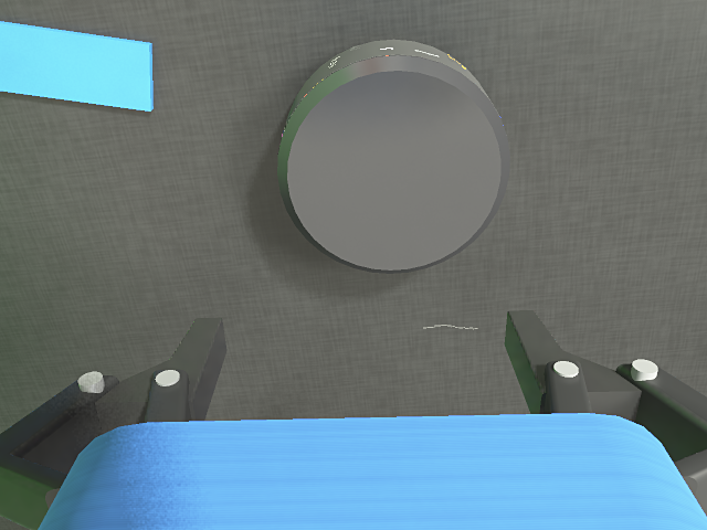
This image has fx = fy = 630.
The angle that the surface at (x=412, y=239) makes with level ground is 0 degrees.
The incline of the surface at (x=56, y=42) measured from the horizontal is 0 degrees.
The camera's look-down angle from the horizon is 59 degrees.
